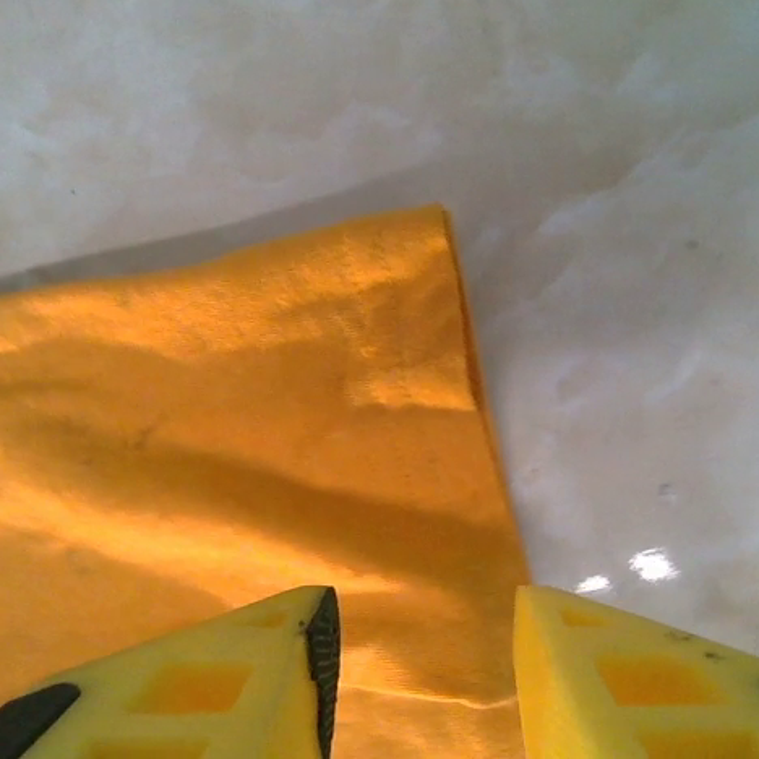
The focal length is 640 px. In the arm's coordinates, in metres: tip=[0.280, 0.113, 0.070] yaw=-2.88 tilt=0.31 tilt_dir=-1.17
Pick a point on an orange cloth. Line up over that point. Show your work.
Orange cloth: pixel (195, 419)
Going straight down, the gripper lands at: (434, 487)
Gap right in the picture ~ -0.057 m
Gap up in the picture ~ 0.016 m
Picture right, in the arm's axes = (cos(yaw), sin(yaw)) = (cos(-2.88), sin(-2.88)) = (-0.966, -0.259)
Picture up, in the arm's axes = (-sin(yaw), cos(yaw)) = (0.259, -0.966)
Move = gap right * picture right + gap up * picture up = -0.057 * (-0.966, -0.259) + 0.016 * (0.259, -0.966) = (0.059, -0.001) m
Target = tip + move = (0.280, 0.113) + (0.059, -0.001) = (0.339, 0.112) m
Distance to move = sqrt(0.059**2 + (-0.001)**2) = 0.059 m
Lined up to begin with (within 0.02 m)? 0.059 >= 0.02, so no
